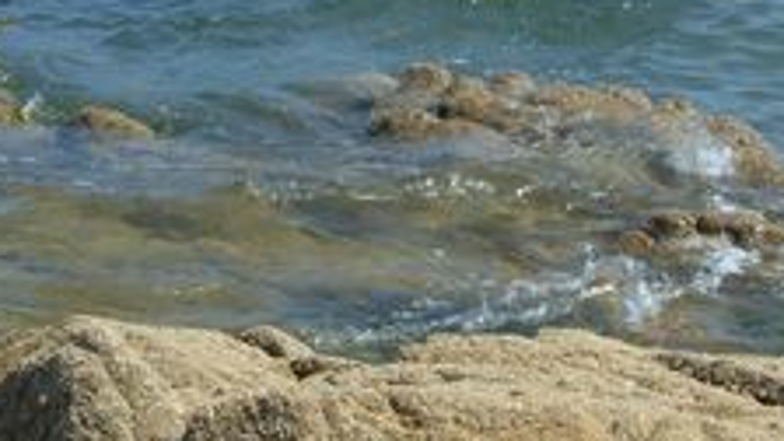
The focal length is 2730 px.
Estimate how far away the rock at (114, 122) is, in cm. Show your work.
Edges: (74, 115), (155, 131)
Actual size ≈ 31.3 cm
Size in the image = sqrt((155 - 74)^2 + (131 - 115)^2) = 83 px
Depth = focal length * actual size / size in the image = 2730 * 31.3 / 83 = 1029.5 cm
